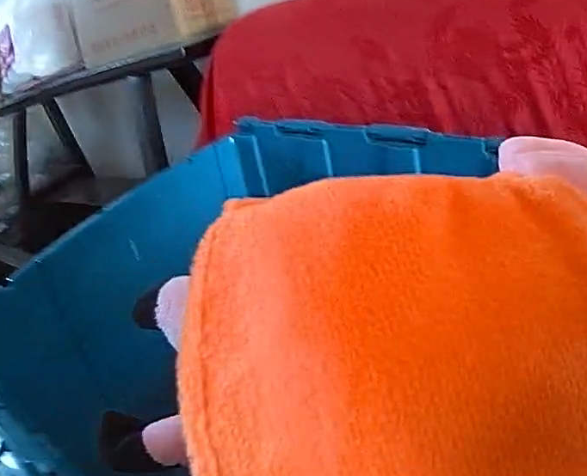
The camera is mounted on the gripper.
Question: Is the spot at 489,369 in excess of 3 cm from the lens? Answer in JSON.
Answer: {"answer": true}

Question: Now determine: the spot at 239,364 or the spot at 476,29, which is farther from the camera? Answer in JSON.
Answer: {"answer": "spot at 476,29"}

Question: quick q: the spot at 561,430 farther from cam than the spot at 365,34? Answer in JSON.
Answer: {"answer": false}

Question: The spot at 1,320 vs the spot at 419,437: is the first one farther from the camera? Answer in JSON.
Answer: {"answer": true}

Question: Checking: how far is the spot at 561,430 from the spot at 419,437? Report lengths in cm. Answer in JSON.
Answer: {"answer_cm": 2.2}

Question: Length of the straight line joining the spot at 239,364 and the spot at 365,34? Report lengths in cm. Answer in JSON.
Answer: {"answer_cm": 58.6}

